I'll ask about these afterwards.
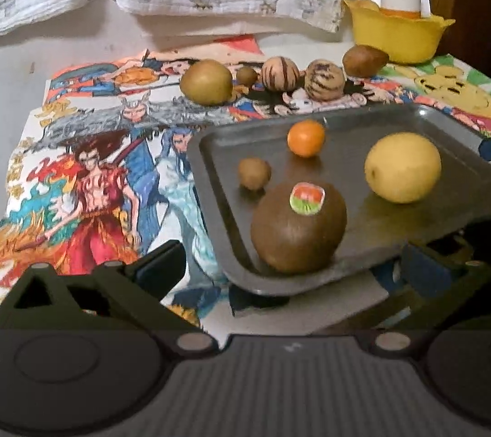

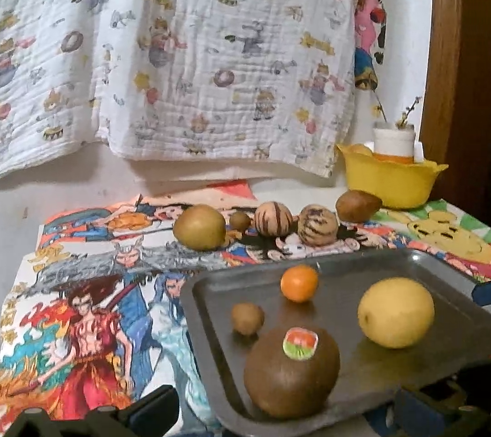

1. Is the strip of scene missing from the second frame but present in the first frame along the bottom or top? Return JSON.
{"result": "bottom"}
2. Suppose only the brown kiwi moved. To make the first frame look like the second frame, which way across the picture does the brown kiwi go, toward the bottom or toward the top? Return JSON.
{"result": "toward the bottom"}
